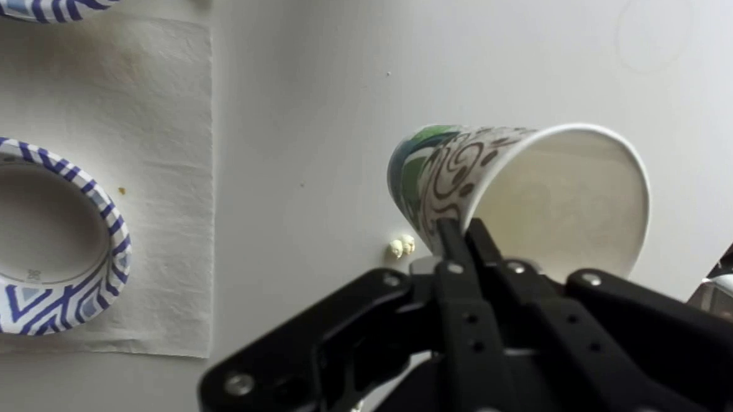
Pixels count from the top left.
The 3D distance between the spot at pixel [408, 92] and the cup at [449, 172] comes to 189mm.
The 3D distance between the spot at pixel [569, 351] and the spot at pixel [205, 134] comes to 306mm.
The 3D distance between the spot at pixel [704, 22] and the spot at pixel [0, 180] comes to 563mm.
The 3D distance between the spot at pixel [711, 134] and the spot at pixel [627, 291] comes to 407mm.
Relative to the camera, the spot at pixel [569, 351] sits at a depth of 87mm.
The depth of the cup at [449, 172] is 182mm.
